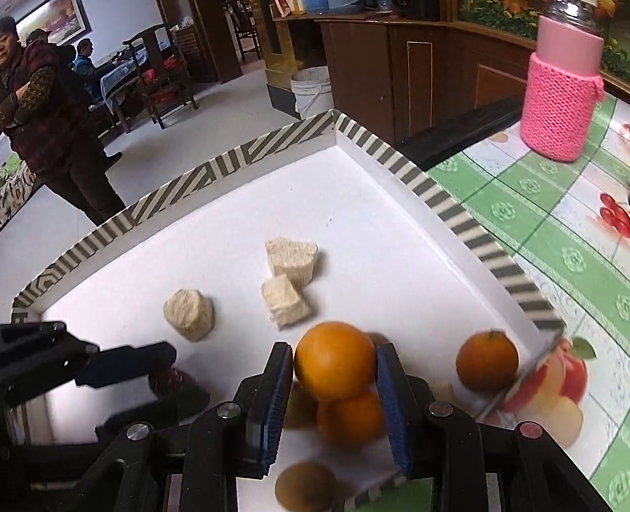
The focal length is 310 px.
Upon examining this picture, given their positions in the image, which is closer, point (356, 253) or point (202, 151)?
point (356, 253)

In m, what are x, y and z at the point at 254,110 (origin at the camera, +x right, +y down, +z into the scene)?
(-0.490, -1.154, 2.227)

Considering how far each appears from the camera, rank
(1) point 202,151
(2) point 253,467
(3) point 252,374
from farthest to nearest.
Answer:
(1) point 202,151
(3) point 252,374
(2) point 253,467

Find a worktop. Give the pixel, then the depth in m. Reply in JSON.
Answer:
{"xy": [575, 278], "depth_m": 0.157}

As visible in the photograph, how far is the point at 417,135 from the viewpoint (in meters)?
0.284

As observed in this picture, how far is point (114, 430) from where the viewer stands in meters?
0.092

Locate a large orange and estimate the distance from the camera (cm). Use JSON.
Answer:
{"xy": [335, 361], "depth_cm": 10.5}

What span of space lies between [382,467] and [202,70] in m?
3.956

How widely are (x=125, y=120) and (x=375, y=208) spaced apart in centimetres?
363.4

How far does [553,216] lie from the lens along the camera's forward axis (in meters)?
0.194

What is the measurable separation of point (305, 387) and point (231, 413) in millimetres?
41

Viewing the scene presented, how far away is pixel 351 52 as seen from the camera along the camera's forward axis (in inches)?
46.07

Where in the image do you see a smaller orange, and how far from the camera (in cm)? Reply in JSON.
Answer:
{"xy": [351, 416], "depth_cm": 11.4}

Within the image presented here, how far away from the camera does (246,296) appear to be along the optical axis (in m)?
0.183

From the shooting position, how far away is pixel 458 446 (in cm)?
5.8

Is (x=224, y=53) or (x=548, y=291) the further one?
(x=224, y=53)

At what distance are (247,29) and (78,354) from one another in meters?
4.635

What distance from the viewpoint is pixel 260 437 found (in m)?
0.070

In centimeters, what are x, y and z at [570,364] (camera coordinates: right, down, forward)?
(14.8, 6.1, 12.6)

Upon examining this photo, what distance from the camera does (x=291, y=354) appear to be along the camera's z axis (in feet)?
0.384
